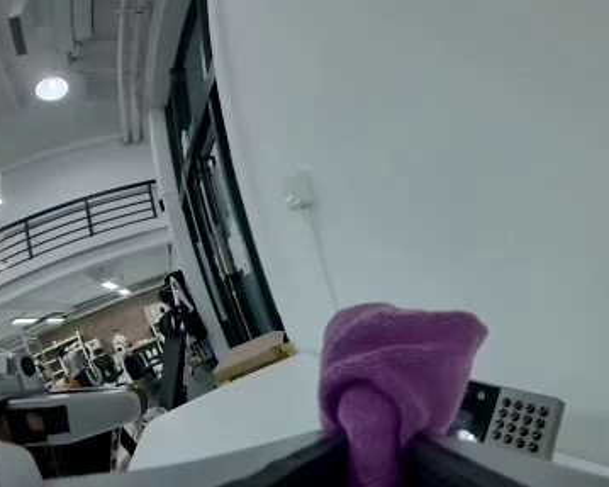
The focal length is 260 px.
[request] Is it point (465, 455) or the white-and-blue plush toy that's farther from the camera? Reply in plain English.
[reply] I can't find the white-and-blue plush toy in this picture.
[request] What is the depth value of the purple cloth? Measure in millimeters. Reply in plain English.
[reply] Roughly 88 millimetres.
